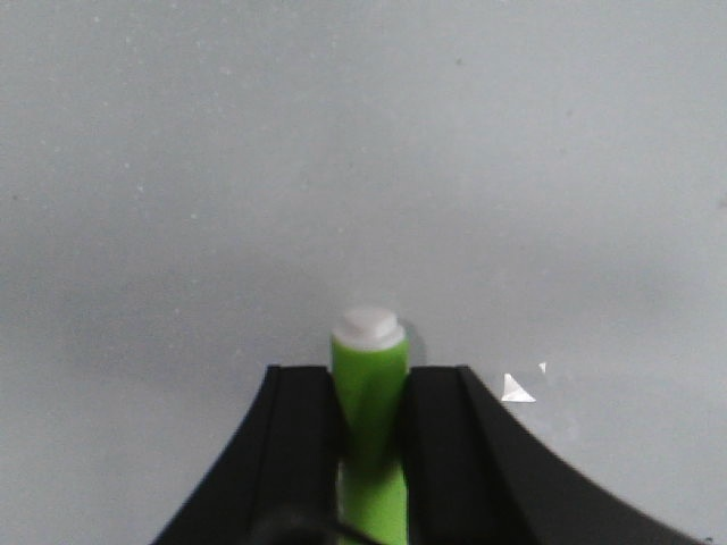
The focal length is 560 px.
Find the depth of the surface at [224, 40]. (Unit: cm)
I'd estimate 11.2 cm.
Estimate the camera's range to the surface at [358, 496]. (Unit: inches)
It's 4.2 in away.
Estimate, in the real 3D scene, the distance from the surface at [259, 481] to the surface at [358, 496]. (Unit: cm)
It's about 3.4 cm.
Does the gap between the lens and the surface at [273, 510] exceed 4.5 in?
nope
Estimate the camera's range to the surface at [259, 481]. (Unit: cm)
The surface at [259, 481] sits about 7.9 cm away.
